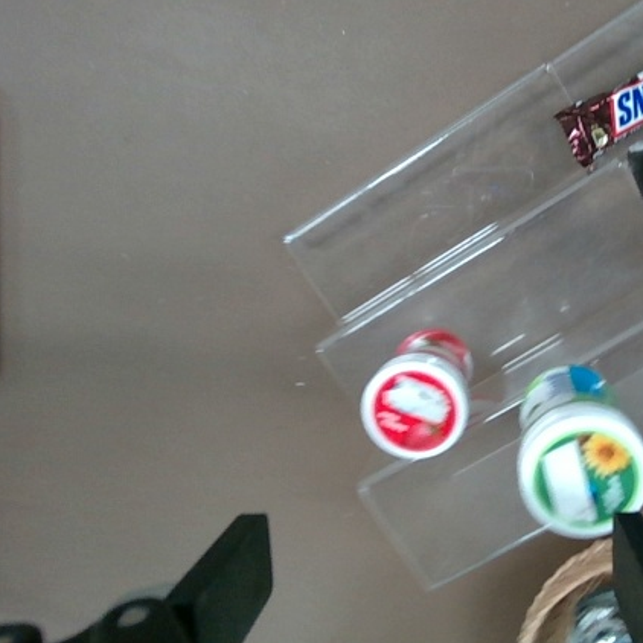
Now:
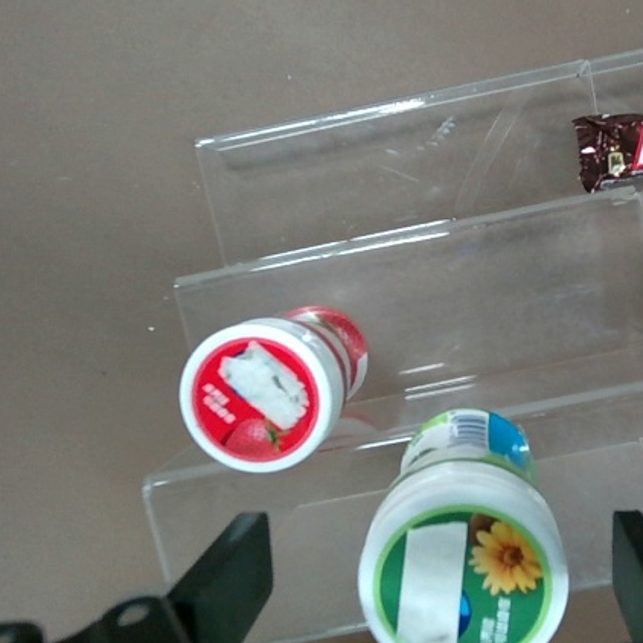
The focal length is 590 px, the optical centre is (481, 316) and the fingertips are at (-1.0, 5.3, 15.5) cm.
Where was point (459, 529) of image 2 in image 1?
[572, 446]
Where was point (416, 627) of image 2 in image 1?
[568, 507]
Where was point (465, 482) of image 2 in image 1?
[566, 418]
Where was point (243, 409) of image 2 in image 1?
[409, 420]
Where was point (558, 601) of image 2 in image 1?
out of view
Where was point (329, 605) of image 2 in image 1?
[505, 528]
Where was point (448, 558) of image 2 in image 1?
[571, 465]
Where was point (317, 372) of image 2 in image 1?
[447, 380]
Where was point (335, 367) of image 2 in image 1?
[457, 372]
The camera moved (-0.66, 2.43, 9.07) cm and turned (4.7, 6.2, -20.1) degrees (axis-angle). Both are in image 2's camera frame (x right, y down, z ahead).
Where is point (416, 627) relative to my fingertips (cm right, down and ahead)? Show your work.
Match in image 1: (568, 507)
Lens distortion: small
Corrected for the turn = (568, 507) rotated by (-4.7, -6.2, 20.1) degrees = (425, 568)
Parallax in y = 568 - 627 = -59 px
Pixels from centre = 568 - 316 = 252 px
Depth = (focal length × move down - pixels from centre × move ahead) / parallax = (590 × 2.43 - 252 × 9.07) / (-59) = (1433.7 - 2285.64) / (-59) = -851.94 / (-59) = 14.4 cm
Right of the camera = (x - centre x) × depth / focal length = (416 - 481) × 14.4 / 590 = -1.6 cm
Down from the camera = (y - centre y) × depth / focal length = (627 - 316) × 14.4 / 590 = 7.6 cm
Offset = (right, down, depth) - fingertips = (-1.6, 7.6, 14.4) - (-1.0, 5.3, 15.5) = (-0.6, 2.3, -1.1) cm
Would closing now pinch that exact spot? no
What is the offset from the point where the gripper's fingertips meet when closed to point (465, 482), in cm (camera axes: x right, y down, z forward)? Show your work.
Match in image 1: (566, 418)
Lens distortion: small
Corrected for the turn = (566, 418) rotated by (-4.7, -6.2, 20.1) degrees = (455, 479)
Parallax in x = 455 - 465 = -10 px
Pixels from centre = 455 - 481 = -26 px
Depth = (focal length × move right - pixels from centre × move ahead) / parallax = (590 × (-0.66) - (-26) × 9.07) / (-10) = (-389.4 - (-235.82)) / (-10) = -153.58 / (-10) = 15.4 cm
Right of the camera = (x - centre x) × depth / focal length = (465 - 481) × 15.4 / 590 = -0.4 cm
Down from the camera = (y - centre y) × depth / focal length = (482 - 316) × 15.4 / 590 = 4.3 cm
Offset = (right, down, depth) - fingertips = (-0.4, 4.3, 15.4) - (-1.0, 5.3, 15.5) = (0.6, -1.0, -0.1) cm
Would closing now pinch that exact spot? maybe
